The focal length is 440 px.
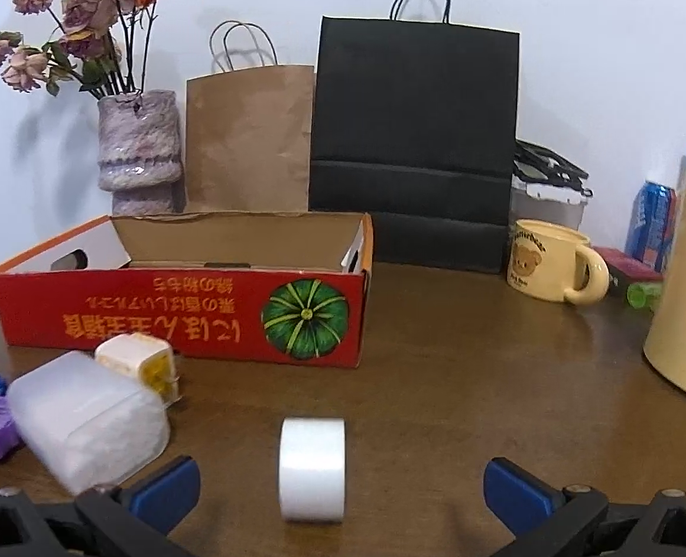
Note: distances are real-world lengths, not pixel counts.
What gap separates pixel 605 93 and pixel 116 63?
2.372ft

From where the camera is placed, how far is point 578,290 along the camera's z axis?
443 millimetres

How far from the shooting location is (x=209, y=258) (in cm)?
51.7

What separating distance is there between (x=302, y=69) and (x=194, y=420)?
1.651 ft

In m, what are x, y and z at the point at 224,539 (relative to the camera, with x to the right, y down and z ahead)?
(-0.052, 0.109, 0.158)

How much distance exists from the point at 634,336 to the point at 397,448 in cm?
32.4

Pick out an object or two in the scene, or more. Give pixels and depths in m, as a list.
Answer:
- brown paper bag (249, 143): 0.594 m
- black bag (411, 137): 0.523 m
- white tape roll (312, 468): 0.155 m
- bear mug (550, 270): 0.457 m

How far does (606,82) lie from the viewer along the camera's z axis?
1.795 feet

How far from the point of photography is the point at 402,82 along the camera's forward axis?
506 millimetres

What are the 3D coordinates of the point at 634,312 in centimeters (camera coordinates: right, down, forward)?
(36.2, 2.7, 45.9)

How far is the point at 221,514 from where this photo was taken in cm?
17.2

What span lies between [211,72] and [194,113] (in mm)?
81

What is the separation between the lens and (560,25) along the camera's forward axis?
532 millimetres

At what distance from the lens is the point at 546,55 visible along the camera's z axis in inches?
21.80

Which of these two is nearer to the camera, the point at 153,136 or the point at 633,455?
the point at 633,455

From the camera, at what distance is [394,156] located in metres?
0.532

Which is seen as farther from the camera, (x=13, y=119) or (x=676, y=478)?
(x=13, y=119)

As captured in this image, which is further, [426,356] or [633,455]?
[426,356]
